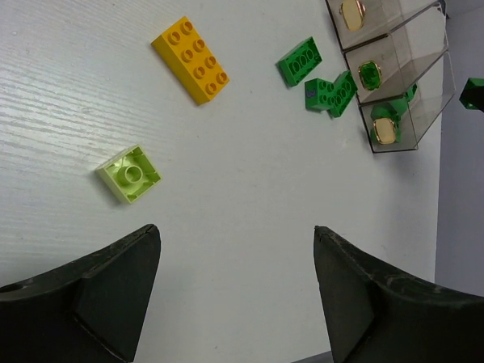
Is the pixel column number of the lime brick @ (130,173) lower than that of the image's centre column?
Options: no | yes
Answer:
yes
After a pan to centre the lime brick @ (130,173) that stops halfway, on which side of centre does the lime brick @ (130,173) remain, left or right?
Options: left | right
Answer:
left
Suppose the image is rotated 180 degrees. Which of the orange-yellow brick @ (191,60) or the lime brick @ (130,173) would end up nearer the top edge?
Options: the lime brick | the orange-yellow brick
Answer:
the lime brick
